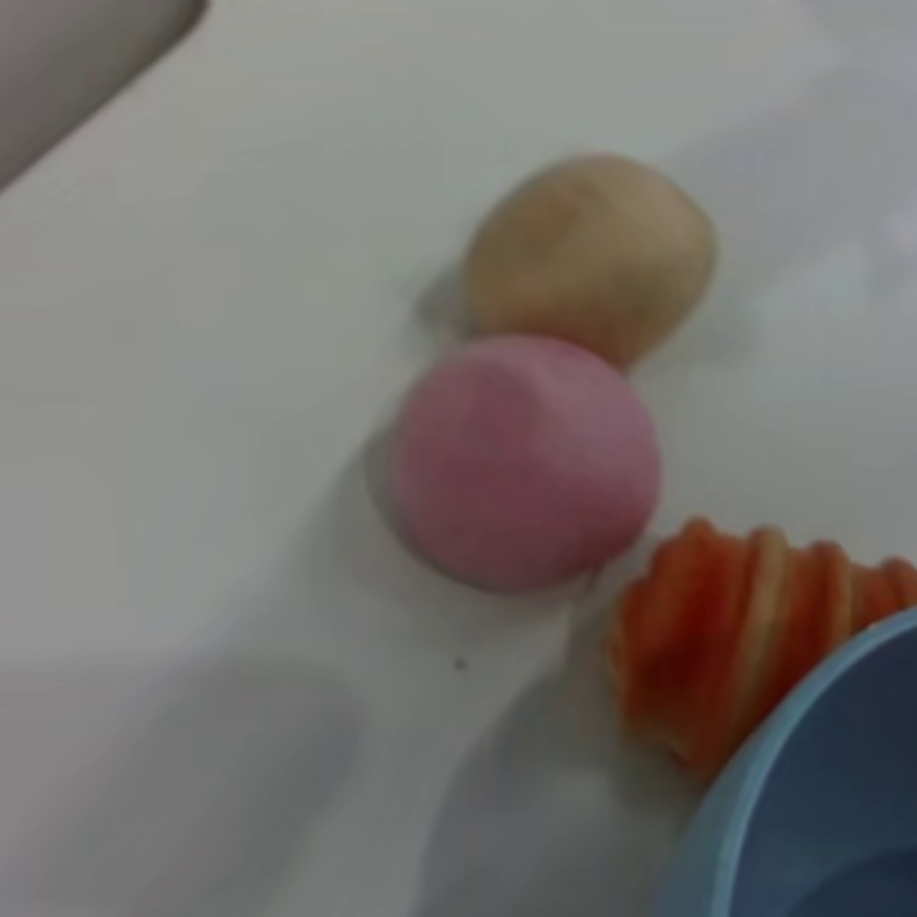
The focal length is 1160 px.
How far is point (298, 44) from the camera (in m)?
0.385
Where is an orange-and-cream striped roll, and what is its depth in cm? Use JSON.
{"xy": [744, 621], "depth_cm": 23.6}
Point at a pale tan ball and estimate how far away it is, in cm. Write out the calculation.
Position in the image: (593, 256)
Opposite edges: (477, 229), (710, 284)
Size in pixels = √((710 - 477)² + (284 - 229)²) = 239 px
Real size ≈ 6.0 cm
Depth = focal length × real size / size in pixels = 1160 × 6.0 / 239 = 29.1 cm
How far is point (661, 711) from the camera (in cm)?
24.4
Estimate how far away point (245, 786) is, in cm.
25.8
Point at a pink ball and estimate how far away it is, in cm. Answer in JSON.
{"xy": [526, 463], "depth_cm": 25.5}
